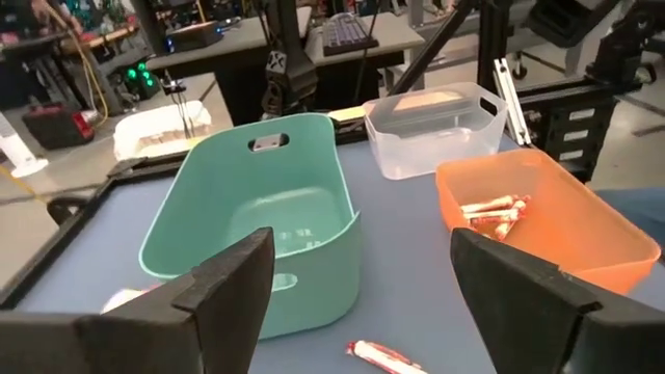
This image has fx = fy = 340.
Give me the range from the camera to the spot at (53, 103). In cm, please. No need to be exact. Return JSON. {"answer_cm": 381}
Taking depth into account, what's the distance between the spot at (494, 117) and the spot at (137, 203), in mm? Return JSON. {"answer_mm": 617}
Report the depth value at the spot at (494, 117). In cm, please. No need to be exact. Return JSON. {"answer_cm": 52}
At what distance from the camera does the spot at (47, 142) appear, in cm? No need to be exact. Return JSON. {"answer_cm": 364}
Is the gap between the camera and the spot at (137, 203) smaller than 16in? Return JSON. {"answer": false}
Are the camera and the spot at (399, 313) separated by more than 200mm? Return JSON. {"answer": true}
